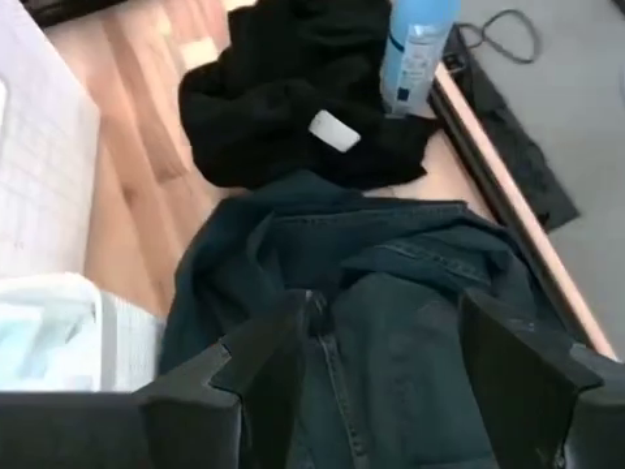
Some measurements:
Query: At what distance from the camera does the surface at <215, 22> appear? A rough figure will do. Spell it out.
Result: Twenty-four inches
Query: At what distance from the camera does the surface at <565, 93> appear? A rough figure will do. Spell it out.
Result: Sixty-one inches
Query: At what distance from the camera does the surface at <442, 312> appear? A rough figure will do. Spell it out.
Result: Sixteen inches
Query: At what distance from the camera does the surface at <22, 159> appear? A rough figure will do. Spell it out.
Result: Fifteen inches
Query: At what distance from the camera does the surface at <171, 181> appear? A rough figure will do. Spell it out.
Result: Twenty-one inches
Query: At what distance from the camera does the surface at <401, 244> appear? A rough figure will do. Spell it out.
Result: Seventeen inches
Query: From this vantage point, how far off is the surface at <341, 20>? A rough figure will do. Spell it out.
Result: Twenty inches
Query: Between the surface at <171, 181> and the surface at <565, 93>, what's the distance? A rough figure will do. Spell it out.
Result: Sixty-four inches
